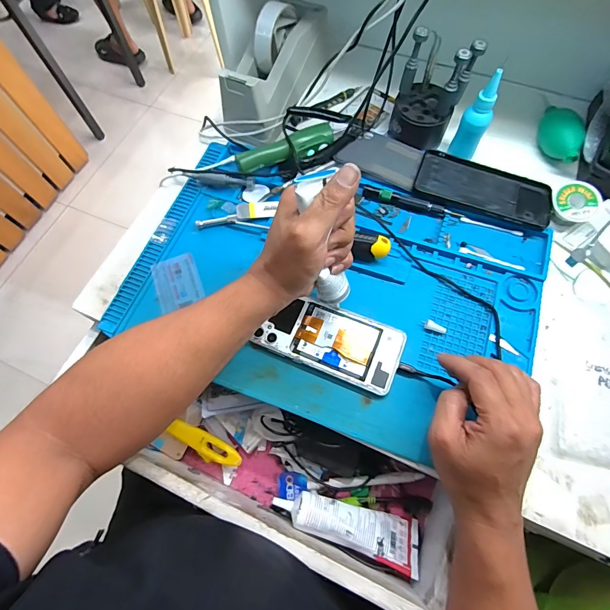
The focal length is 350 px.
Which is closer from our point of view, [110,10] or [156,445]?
[156,445]

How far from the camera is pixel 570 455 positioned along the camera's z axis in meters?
0.35

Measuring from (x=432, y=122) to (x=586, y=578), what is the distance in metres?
0.81

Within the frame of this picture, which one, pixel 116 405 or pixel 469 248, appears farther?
pixel 469 248

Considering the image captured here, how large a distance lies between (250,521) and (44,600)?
0.20 metres

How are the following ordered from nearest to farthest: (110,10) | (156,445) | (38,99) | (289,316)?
1. (289,316)
2. (156,445)
3. (38,99)
4. (110,10)

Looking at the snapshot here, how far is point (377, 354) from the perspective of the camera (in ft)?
1.27

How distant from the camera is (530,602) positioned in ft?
0.95

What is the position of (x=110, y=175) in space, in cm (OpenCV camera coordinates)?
(-85.3, -56.7, 154.9)

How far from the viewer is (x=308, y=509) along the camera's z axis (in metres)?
0.39

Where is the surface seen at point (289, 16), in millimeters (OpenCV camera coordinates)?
(-22, -397, 485)

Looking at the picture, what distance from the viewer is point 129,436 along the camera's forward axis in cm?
30.8

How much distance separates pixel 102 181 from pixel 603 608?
1977mm

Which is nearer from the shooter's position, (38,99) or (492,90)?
(492,90)

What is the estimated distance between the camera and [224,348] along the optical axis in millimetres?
323

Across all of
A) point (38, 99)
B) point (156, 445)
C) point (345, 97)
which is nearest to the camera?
point (156, 445)

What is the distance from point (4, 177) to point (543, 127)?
1.62m

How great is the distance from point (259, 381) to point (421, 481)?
23.4 cm

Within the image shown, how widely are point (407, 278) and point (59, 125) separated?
5.136 ft

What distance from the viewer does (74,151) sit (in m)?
1.45

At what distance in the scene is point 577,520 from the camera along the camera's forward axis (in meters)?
0.33

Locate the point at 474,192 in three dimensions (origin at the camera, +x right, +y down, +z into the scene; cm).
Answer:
(22.5, -14.9, 46.8)

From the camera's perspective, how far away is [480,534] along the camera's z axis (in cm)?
29.3
